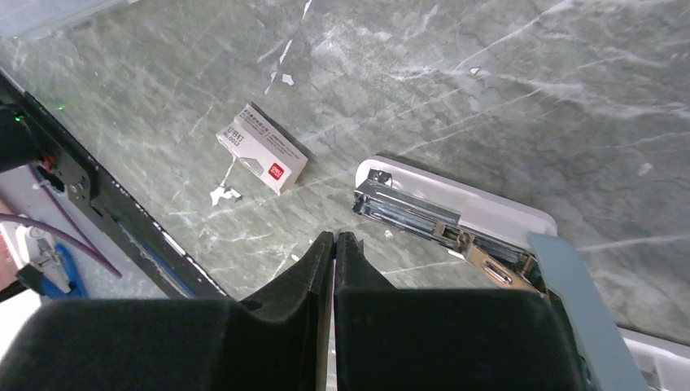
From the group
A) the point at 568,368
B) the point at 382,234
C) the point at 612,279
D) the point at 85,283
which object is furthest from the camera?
the point at 85,283

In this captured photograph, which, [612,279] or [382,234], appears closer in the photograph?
[612,279]

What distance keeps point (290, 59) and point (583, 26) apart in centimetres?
14.0

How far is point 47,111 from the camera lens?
38.4 cm

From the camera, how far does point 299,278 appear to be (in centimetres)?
9.1

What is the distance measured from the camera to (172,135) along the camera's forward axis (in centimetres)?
28.9

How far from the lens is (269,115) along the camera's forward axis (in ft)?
0.744

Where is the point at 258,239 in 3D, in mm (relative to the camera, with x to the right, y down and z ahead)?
(-79, 38, 299)

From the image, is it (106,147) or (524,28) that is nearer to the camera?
(524,28)

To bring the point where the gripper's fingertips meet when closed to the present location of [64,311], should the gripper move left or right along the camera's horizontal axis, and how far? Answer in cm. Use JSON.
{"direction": "left", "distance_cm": 2.1}

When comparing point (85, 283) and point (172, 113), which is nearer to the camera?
point (172, 113)

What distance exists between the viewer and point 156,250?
0.411 meters

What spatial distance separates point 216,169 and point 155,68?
8.5cm

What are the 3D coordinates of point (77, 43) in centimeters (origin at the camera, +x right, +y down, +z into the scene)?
(-23.1, -12.7, 29.5)

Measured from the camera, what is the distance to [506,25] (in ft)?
0.464

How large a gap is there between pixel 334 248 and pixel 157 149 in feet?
0.849

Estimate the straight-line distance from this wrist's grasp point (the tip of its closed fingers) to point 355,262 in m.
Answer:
0.048

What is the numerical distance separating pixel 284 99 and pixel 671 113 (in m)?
0.183

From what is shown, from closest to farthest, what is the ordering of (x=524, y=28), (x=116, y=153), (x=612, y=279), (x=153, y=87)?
(x=524, y=28) → (x=612, y=279) → (x=153, y=87) → (x=116, y=153)

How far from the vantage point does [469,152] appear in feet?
0.570

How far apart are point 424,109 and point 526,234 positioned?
0.075m

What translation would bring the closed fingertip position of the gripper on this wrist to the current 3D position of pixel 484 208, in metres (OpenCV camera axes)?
(0.069, -0.011, 0.019)

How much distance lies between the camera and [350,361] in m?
0.030

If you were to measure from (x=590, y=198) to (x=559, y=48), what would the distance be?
67 millimetres

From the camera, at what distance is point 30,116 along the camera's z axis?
0.386m

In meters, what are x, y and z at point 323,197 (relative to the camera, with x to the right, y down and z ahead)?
(-0.019, 0.002, 0.237)

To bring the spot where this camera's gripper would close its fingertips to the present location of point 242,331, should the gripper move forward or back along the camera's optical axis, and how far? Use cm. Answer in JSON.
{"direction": "back", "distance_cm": 11.4}
